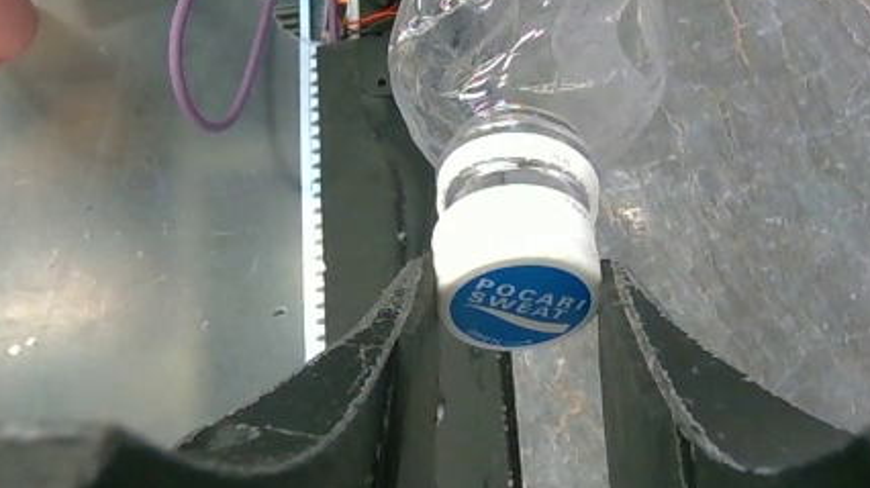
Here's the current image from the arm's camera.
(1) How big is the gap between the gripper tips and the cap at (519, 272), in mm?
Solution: approximately 18 mm
